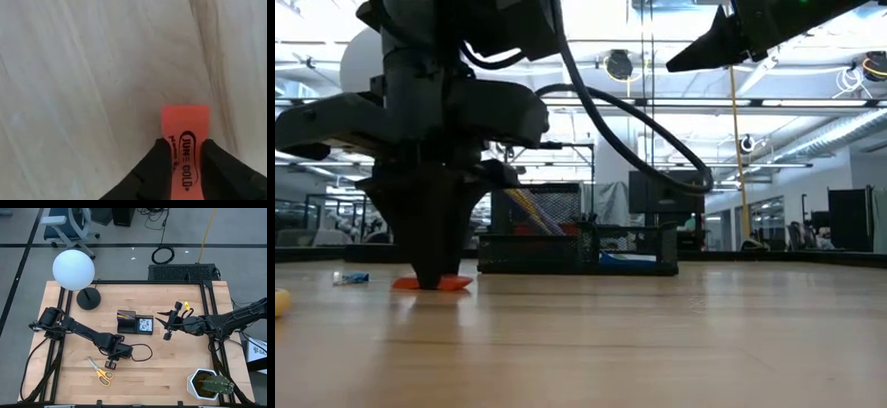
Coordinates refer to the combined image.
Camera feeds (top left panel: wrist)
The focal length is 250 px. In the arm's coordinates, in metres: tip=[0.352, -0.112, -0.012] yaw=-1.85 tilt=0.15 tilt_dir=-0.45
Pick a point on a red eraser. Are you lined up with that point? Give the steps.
Red eraser: pixel (185, 134)
Where the gripper would land: (181, 147)
Error right in the picture ≈ 0.001 m
Error up in the picture ≈ 0.009 m
Picture right, in the arm's axes = (cos(yaw), sin(yaw)) = (cos(-1.85), sin(-1.85)) = (-0.276, -0.961)
Picture up, in the arm's axes = (-sin(yaw), cos(yaw)) = (0.961, -0.276)
Move = error right × picture right + error up × picture up = 0.001 × (-0.276, -0.961) + 0.009 × (0.961, -0.276) = (0.008, -0.003) m
New position = tip + move = (0.352, -0.112) + (0.008, -0.003) = (0.360, -0.115) m
Length of the move = √(0.008² + (-0.003)²) = 0.009 m
Lined up (within 0.02 m)? 0.009 < 0.02, so yes
